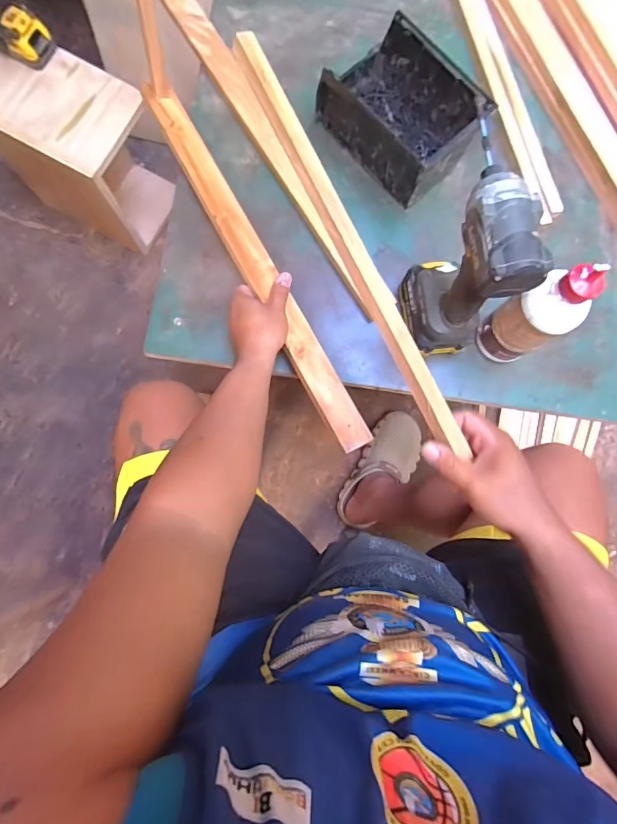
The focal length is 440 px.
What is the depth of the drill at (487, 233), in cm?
49.4
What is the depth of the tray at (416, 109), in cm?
59.2
